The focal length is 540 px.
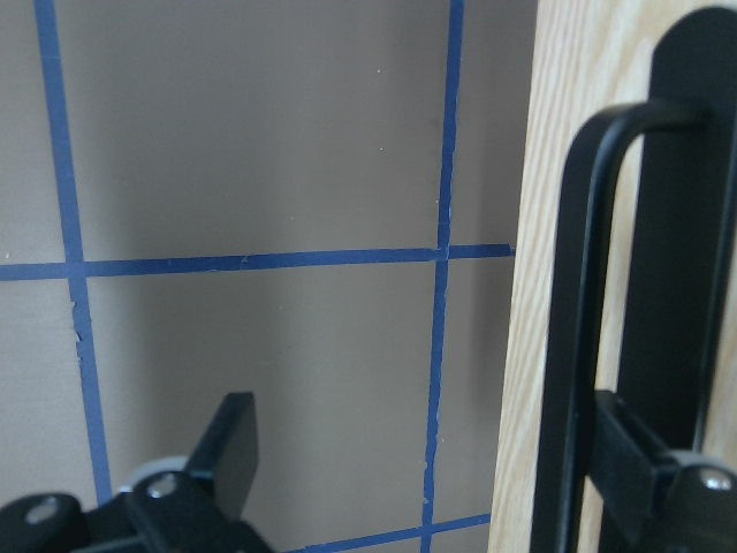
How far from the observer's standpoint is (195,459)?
0.111m

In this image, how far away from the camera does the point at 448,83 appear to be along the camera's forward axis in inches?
14.28

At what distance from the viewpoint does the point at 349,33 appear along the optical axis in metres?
0.338

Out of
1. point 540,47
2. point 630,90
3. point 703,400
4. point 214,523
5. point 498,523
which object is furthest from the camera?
point 498,523

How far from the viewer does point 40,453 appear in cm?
35.2

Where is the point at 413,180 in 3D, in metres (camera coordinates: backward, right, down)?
(-0.374, 0.025, -0.066)

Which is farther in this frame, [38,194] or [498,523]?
[38,194]

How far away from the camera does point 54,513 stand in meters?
0.092

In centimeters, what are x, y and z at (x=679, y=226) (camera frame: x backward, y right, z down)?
(-13.5, 7.6, -1.2)

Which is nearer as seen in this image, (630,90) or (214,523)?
(214,523)

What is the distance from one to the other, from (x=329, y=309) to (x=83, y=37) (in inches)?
8.66

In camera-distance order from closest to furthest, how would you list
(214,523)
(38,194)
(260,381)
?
(214,523) → (38,194) → (260,381)

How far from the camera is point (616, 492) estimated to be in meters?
0.121

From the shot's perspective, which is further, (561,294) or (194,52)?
(194,52)

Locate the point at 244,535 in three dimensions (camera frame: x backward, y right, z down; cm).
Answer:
(-8.0, -2.0, 3.9)

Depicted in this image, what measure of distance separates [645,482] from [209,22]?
319 mm

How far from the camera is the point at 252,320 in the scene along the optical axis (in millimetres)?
368

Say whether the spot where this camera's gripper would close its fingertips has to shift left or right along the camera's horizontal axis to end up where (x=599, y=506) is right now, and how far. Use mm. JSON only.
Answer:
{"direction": "right", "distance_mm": 57}

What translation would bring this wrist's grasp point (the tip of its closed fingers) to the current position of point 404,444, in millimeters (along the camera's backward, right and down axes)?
(-268, 10, 96)

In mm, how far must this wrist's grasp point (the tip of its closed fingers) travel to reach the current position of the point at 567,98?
120

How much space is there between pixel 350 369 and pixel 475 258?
124 mm

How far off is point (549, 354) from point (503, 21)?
0.297 metres

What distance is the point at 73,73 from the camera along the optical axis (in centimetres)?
30.3

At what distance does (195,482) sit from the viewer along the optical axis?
0.105 meters

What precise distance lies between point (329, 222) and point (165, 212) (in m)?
0.104

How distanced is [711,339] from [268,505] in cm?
36.0

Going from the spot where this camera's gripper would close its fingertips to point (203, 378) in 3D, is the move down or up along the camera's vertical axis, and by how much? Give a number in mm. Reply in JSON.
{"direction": "down", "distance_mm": 32}
